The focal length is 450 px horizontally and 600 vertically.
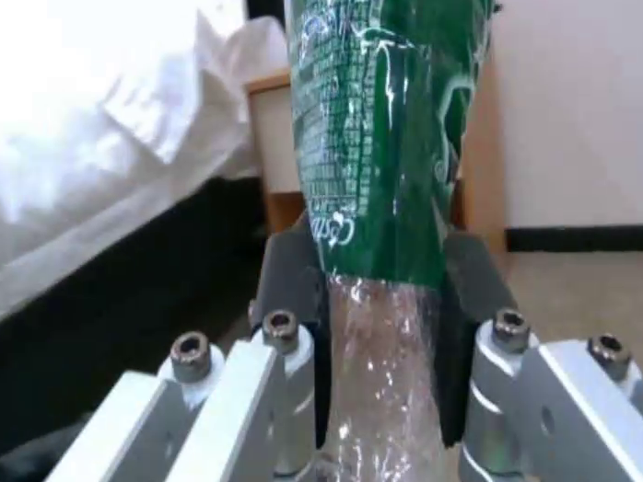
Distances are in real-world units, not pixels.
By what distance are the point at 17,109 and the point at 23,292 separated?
0.169 m

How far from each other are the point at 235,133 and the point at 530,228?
703 mm

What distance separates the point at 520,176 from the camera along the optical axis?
1027 millimetres

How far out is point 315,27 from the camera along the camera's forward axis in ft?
0.344

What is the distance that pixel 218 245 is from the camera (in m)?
0.903

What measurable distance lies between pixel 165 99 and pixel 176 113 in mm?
21

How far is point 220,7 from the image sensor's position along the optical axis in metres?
0.954

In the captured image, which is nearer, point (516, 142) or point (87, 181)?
point (87, 181)

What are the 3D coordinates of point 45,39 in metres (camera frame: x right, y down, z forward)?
(-0.382, -0.210, 0.617)

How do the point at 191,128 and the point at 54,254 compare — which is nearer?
the point at 54,254

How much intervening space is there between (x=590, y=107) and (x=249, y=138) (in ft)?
2.327

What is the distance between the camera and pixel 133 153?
0.650 meters

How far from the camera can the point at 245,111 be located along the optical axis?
813mm

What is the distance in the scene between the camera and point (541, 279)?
0.966m

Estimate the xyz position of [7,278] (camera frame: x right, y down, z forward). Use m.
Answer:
(-0.367, 0.033, 0.525)

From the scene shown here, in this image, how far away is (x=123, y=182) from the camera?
0.644 metres

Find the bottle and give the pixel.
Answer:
(387,84)

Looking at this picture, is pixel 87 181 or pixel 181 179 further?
pixel 181 179
